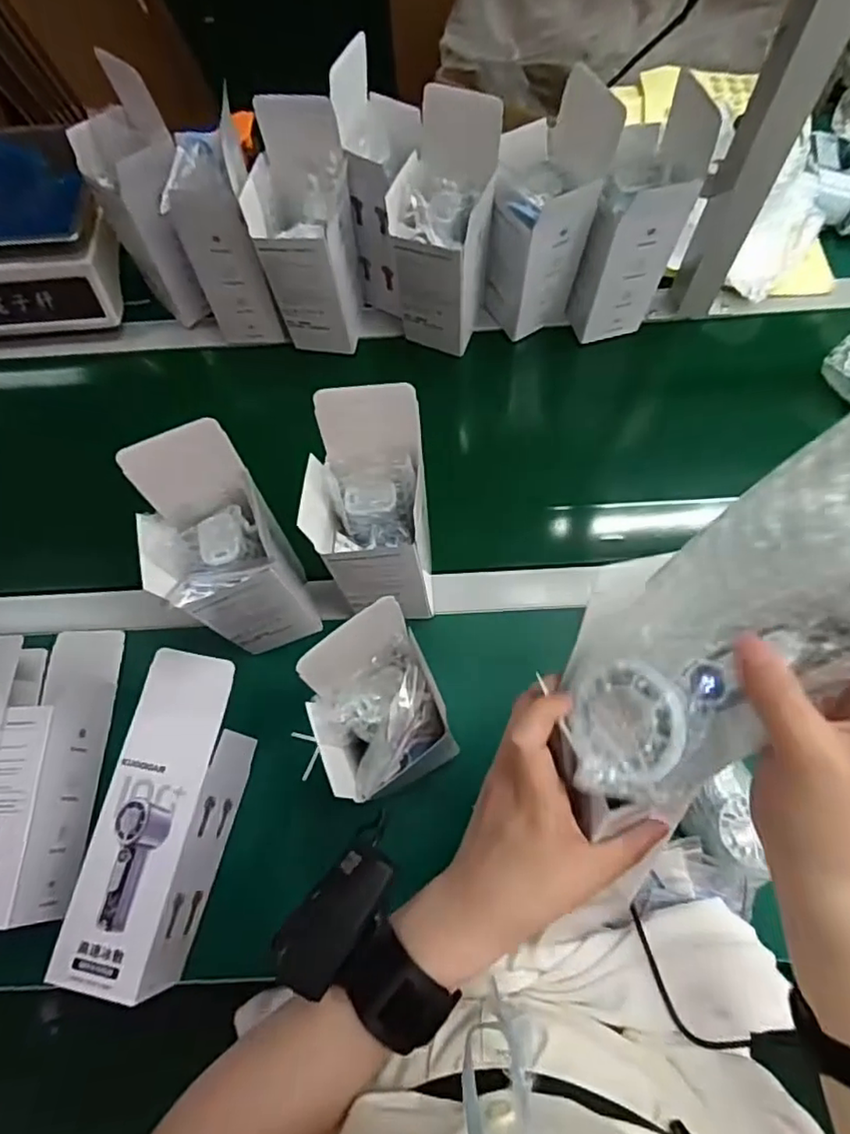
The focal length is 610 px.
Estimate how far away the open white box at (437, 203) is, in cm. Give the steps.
Endpoints: (454, 86), (421, 344)
Real size ≈ 25.9 cm
Size in the image = √((454 - 421)² + (344 - 86)²) = 260 px
Depth = focal length × real size / size in the image = 610 × 25.9 / 260 = 60.8 cm
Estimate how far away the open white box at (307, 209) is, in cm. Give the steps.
Endpoints: (281, 95), (314, 351)
Real size ≈ 26.2 cm
Size in the image = √((314 - 281)² + (351 - 95)²) = 258 px
Depth = focal length × real size / size in the image = 610 × 26.2 / 258 = 61.9 cm
